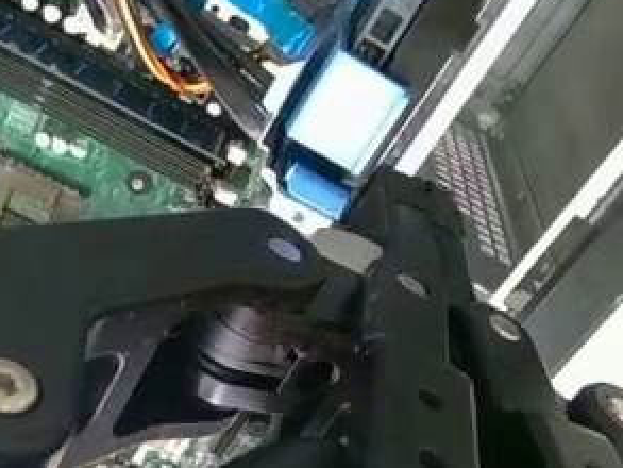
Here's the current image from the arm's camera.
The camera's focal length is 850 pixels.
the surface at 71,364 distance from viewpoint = 3.0 in
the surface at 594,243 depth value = 8.2 in
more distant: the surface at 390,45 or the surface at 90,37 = The surface at 90,37
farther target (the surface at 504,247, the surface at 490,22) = The surface at 504,247
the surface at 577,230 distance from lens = 8.4 in
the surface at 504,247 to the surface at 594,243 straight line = 2.5 in
